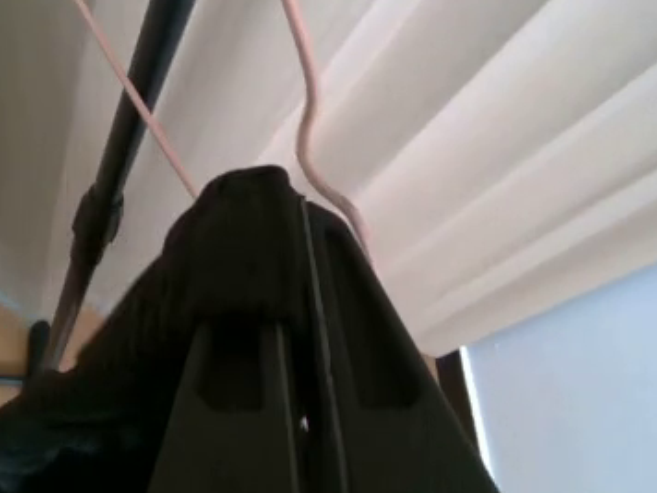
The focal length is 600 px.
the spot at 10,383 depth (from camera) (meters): 1.079
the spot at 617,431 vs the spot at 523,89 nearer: spot at 523,89
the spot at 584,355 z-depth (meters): 1.254
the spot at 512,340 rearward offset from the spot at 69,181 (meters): 0.689
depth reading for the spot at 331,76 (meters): 0.637
